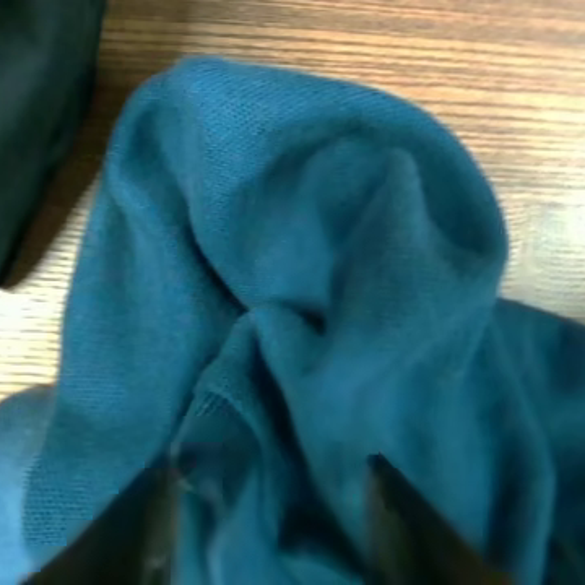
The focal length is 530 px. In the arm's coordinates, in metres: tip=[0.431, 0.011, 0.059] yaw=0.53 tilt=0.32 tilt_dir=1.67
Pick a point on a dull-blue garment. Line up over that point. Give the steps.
Dull-blue garment: pixel (294, 340)
Where the gripper would land: (254, 414)
Gap right in the image ≈ 0.010 m
Gap up in the image ≈ 0.017 m
Image right, in the arm's axes = (cos(yaw), sin(yaw)) = (cos(0.53), sin(0.53)) = (0.863, 0.506)
Image up, in the arm's axes = (-sin(yaw), cos(yaw)) = (-0.506, 0.863)
Move = gap right × image right + gap up × image up = 0.010 × (0.863, 0.506) + 0.017 × (-0.506, 0.863) = (0.000, 0.020) m
Target = tip + move = (0.431, 0.011) + (0.000, 0.020) = (0.431, 0.031) m
Length of the move = √(0.000² + 0.020²) = 0.02000 m
Lined up before the move (within 0.02 m)? 0.02000 ≥ 0.02, so no
